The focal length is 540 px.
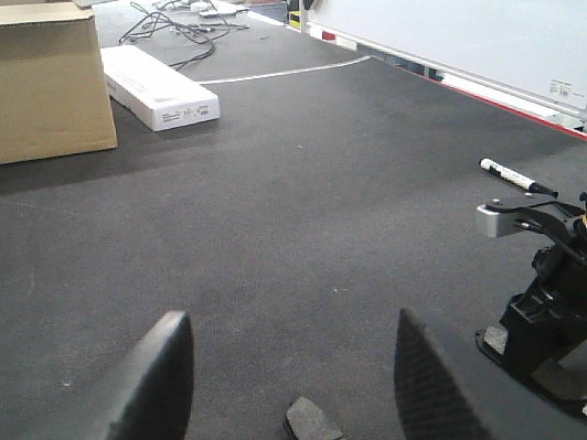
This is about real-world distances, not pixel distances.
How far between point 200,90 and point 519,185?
25.12 inches

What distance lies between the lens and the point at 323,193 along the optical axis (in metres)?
0.807

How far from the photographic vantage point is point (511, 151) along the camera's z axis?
0.933 metres

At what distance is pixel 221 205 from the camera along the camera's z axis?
776 mm

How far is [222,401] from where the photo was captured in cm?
46.9

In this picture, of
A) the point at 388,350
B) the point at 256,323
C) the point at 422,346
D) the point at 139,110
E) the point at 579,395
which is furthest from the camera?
the point at 139,110

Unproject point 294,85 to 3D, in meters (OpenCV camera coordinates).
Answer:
(0.001, -0.323, 1.298)

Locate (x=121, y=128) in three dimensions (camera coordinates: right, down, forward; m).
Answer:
(-0.332, -0.178, 1.055)

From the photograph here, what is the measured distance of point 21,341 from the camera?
0.538 metres

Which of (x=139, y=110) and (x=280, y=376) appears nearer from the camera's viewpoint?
(x=280, y=376)

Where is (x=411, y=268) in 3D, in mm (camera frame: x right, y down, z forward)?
(137, 57, 636)

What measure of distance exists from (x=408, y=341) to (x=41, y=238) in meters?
0.690

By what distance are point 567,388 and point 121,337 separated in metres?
0.406

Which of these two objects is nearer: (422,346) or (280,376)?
(422,346)

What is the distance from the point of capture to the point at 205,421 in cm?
45.2

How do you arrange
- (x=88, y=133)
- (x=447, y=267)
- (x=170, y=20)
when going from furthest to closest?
1. (x=170, y=20)
2. (x=88, y=133)
3. (x=447, y=267)

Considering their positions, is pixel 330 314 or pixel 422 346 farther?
pixel 330 314

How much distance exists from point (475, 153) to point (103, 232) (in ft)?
1.999

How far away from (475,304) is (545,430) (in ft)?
1.743

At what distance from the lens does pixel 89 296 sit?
0.600m

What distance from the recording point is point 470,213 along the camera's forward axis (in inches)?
29.38

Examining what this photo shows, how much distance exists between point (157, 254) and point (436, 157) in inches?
19.73

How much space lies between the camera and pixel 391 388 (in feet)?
1.571
